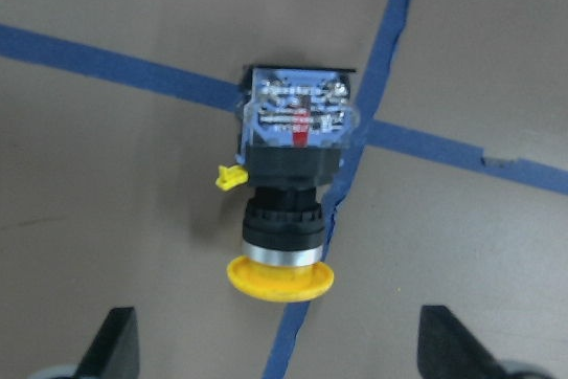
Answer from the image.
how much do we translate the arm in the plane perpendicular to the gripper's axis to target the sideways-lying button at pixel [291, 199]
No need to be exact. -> right: 5 mm / up: 37 mm
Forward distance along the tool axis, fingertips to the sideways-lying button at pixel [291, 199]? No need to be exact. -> approx. 14 mm
